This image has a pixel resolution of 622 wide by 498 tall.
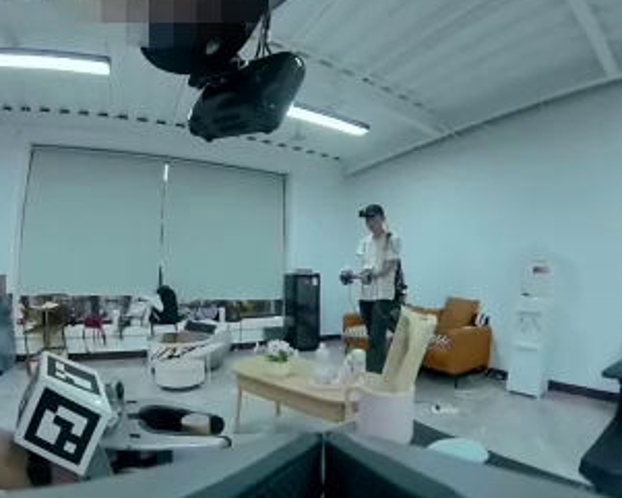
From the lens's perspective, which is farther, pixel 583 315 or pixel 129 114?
pixel 129 114

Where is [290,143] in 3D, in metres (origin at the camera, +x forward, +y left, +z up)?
(4.248, 0.288, 1.464)

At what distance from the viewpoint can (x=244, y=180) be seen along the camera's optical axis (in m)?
4.311

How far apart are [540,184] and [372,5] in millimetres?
2065

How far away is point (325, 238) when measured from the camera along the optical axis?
15.107 ft

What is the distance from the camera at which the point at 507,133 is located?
2.732m

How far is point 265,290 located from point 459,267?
2584mm

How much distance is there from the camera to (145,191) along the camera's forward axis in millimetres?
3717

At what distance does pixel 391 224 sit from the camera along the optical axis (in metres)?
4.067

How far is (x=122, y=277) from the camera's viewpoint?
11.586ft

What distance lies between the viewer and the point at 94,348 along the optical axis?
306.0 centimetres

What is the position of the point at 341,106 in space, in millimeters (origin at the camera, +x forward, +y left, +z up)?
(3215, -324, 1534)

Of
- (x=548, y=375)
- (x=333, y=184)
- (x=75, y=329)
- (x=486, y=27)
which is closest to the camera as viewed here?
(x=486, y=27)

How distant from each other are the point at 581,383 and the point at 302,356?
117.37 inches

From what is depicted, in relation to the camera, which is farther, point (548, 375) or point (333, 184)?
point (333, 184)

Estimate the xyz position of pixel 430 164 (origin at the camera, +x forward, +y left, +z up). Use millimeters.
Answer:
(3567, -1428, 1035)

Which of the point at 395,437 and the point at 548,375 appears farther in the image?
the point at 548,375

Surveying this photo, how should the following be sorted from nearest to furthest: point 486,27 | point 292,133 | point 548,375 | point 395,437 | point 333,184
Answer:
point 395,437 < point 486,27 < point 548,375 < point 292,133 < point 333,184

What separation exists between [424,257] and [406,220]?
0.558 meters

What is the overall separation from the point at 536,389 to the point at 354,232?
125.60 inches

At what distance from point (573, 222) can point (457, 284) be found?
1.337 m

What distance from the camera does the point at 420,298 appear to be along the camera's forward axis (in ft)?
11.801

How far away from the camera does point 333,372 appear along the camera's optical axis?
1526 mm
